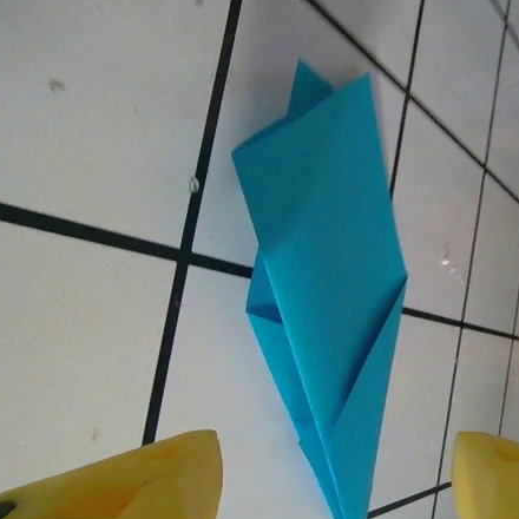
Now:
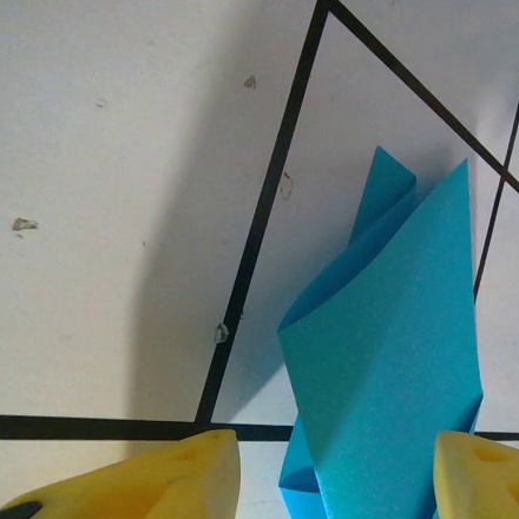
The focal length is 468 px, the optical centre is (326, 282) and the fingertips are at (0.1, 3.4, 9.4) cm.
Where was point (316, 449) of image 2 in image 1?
[270, 261]
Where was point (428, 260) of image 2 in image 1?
[342, 138]
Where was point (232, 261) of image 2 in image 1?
[197, 131]
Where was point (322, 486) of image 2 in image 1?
[284, 316]
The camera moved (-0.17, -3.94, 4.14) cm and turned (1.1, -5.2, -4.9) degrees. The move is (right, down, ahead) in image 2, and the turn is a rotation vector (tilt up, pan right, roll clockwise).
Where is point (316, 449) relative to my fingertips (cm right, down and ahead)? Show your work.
Match in image 1: (270, 261)
Lens distortion: small
Without the rotation = (270, 261) rotated by (-1.1, 5.2, 4.9) degrees = (314, 267)
Parallax in y = 267 - 449 = -182 px
Pixels from centre = 267 - 282 = -15 px
Depth = (focal length * move down - pixels from centre * move ahead) / parallax = (468 * (-3.94) - (-15) * 4.14) / (-182) = (-1843.92 - (-62.1)) / (-182) = -1781.82 / (-182) = 9.8 cm
Right of the camera = (x - centre x) * depth / focal length = (316 - 326) * 9.8 / 468 = -0.2 cm
Down from the camera = (y - centre y) * depth / focal length = (449 - 282) * 9.8 / 468 = 3.5 cm
From the fingertips = (right, down, depth) - fingertips = (-0.2, 3.5, 9.8) - (0.1, 3.4, 9.4) = (-0.3, 0.1, 0.4) cm
Between the fingers? yes
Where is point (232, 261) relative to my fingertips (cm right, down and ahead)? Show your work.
Match in image 1: (197, 131)
Lens distortion: small
Without the rotation = (197, 131) rotated by (-1.1, 5.2, 4.9) degrees = (255, 135)
Parallax in y = 135 - 261 = -126 px
Pixels from centre = 135 - 282 = -147 px
Depth = (focal length * move down - pixels from centre * move ahead) / parallax = (468 * (-3.94) - (-147) * 4.14) / (-126) = (-1843.92 - (-608.58)) / (-126) = -1235.34 / (-126) = 9.8 cm
Right of the camera = (x - centre x) * depth / focal length = (232 - 326) * 9.8 / 468 = -2.0 cm
Down from the camera = (y - centre y) * depth / focal length = (261 - 282) * 9.8 / 468 = -0.4 cm
From the fingertips = (right, down, depth) - fingertips = (-2.0, -0.4, 9.8) - (0.1, 3.4, 9.4) = (-2.1, -3.8, 0.4) cm
Between the fingers? no
